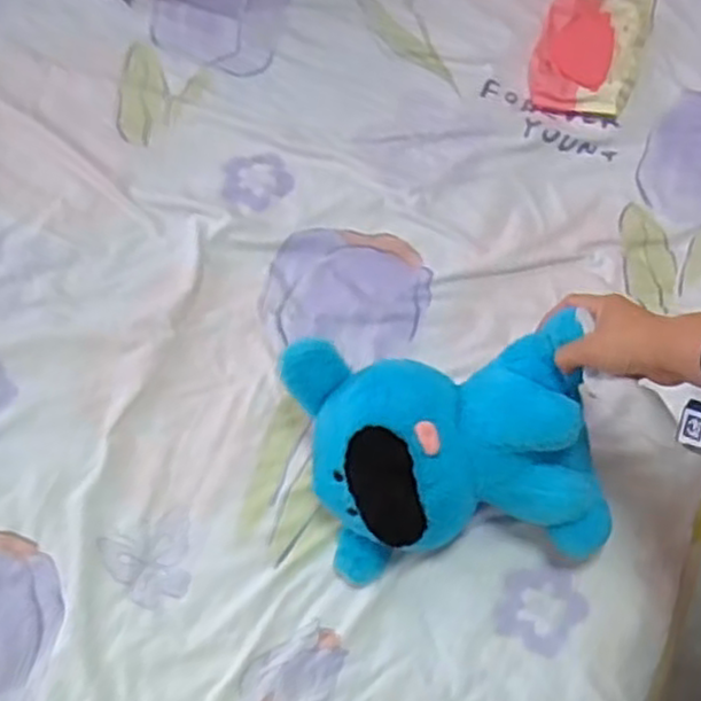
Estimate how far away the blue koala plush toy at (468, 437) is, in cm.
71.8
